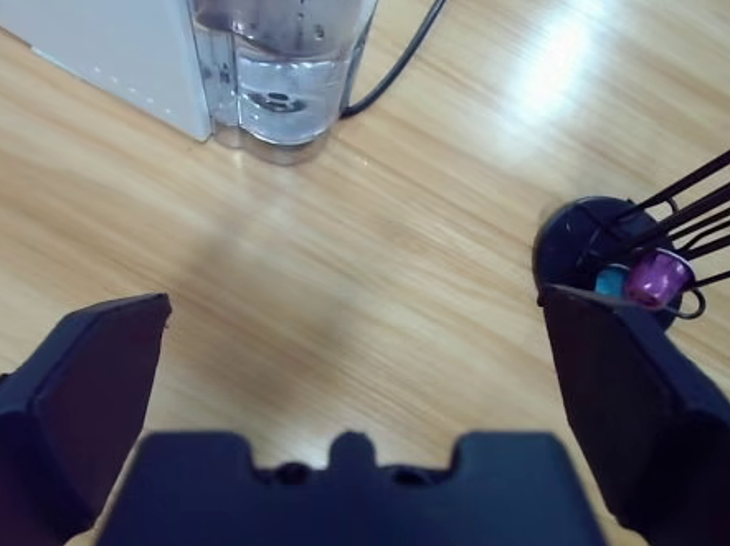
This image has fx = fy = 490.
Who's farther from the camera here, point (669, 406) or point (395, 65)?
point (395, 65)
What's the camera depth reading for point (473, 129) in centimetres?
about 37.0cm
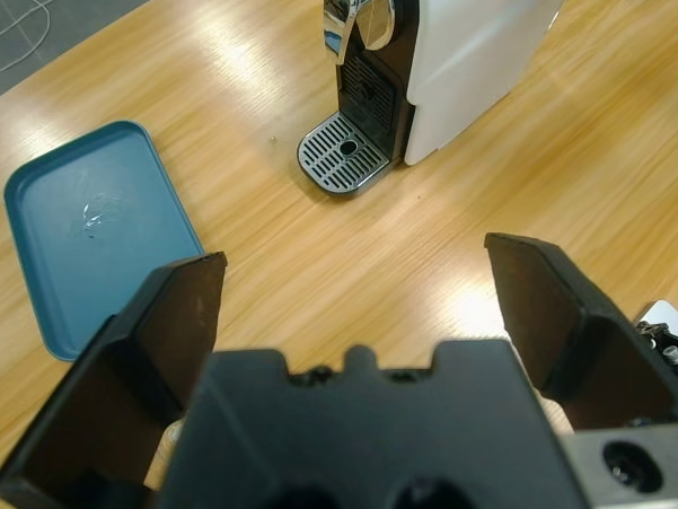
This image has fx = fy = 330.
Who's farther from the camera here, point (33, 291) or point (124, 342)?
point (33, 291)
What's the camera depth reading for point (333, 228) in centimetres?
about 36.3cm
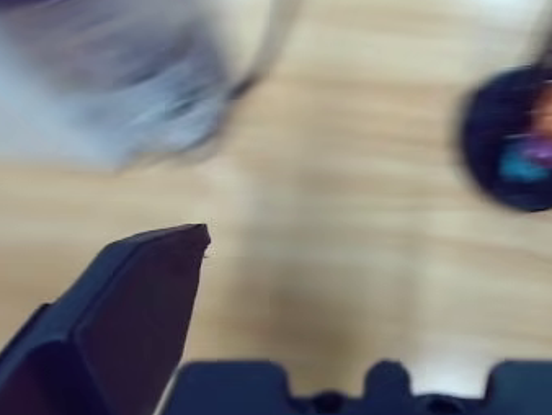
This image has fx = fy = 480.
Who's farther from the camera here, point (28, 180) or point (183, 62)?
point (28, 180)
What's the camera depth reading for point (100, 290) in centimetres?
about 8.8cm
